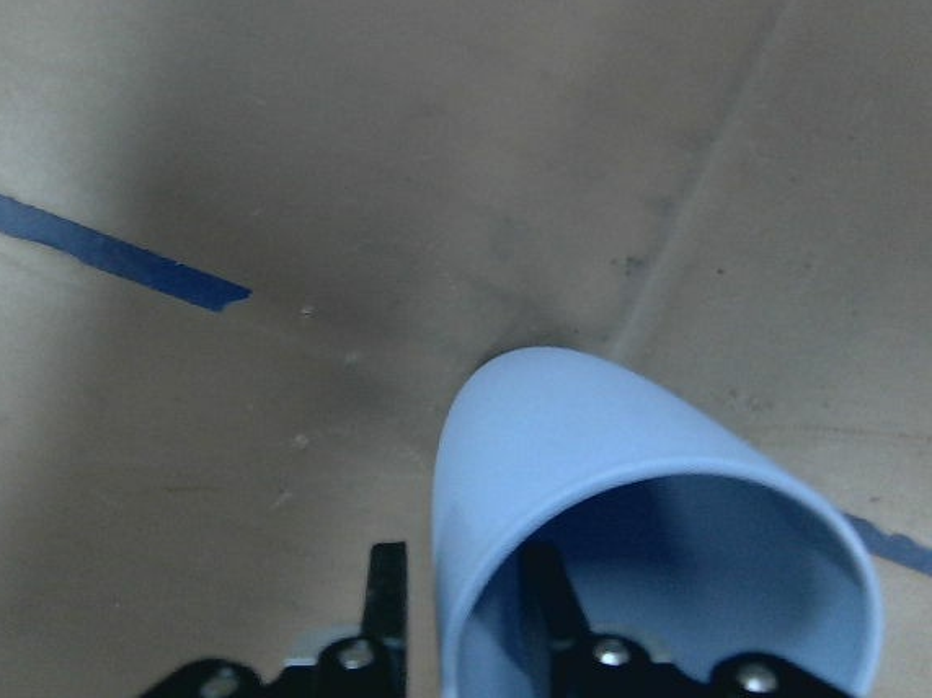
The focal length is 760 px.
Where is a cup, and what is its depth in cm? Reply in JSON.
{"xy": [701, 555], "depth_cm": 18.5}
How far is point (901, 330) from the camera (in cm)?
23.3
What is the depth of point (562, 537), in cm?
22.2
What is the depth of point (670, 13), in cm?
20.5
